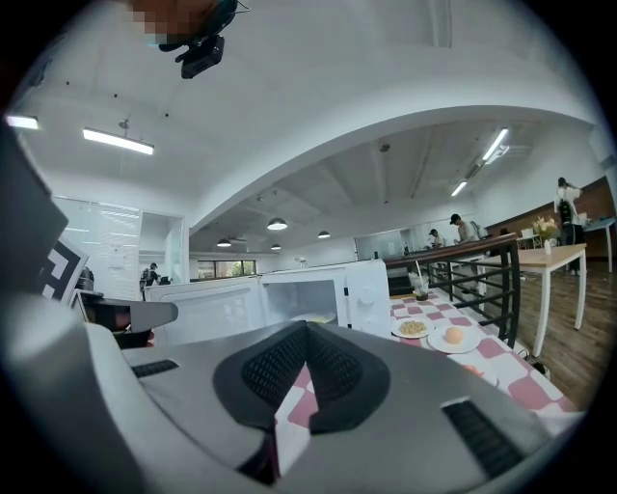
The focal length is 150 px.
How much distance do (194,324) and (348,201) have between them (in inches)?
167.86

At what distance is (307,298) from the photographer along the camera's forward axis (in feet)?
2.370

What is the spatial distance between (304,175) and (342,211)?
6.900ft

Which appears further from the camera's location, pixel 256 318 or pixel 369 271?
pixel 256 318

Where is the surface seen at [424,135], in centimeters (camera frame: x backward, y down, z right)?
(-168.6, -196.2, 200.9)

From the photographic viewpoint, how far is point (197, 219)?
2.605m

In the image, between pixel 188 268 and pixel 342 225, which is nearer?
pixel 188 268

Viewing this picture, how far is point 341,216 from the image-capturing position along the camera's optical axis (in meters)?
4.548

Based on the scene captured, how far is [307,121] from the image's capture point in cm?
127.3

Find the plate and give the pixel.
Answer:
[314,317]

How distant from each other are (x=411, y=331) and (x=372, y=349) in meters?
0.467

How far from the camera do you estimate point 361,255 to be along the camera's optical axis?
4459mm

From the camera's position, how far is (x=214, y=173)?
222.2 cm

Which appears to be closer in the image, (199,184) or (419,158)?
(419,158)

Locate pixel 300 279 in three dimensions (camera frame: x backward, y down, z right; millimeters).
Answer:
(-445, 89, -20)

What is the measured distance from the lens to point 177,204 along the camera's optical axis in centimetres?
249.4

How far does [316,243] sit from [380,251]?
205.6cm

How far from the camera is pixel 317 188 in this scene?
3352mm
